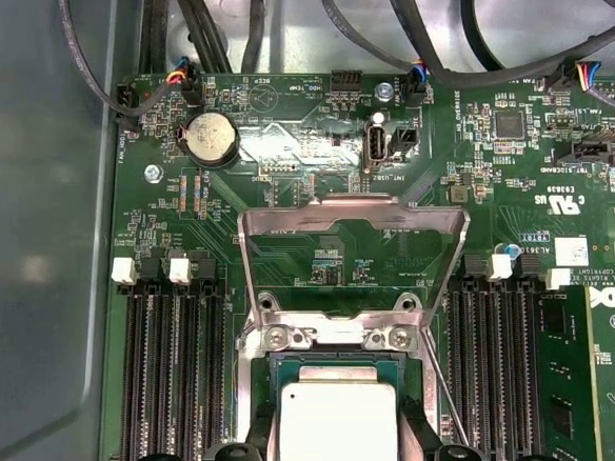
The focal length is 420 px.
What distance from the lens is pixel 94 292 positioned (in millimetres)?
156

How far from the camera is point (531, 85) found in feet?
0.580

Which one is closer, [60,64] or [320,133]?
[60,64]

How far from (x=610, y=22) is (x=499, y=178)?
101 millimetres

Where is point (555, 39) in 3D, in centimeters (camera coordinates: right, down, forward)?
(11.5, -8.8, 19.4)

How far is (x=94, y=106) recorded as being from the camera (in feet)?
0.521

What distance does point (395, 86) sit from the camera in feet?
0.577

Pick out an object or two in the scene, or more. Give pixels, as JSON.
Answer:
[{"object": "cpu cover", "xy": [431, 219]}]

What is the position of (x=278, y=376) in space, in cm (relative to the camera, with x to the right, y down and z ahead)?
(-1.1, 5.4, 15.3)

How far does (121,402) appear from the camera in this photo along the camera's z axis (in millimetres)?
155

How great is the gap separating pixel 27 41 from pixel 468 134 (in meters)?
0.158

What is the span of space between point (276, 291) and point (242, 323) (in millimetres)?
18

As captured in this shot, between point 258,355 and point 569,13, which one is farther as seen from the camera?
point 569,13

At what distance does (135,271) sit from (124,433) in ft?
0.202

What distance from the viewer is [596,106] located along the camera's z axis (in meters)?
0.175

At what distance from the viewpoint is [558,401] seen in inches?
5.64

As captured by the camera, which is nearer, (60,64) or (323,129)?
(60,64)

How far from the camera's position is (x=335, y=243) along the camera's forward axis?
0.546 ft
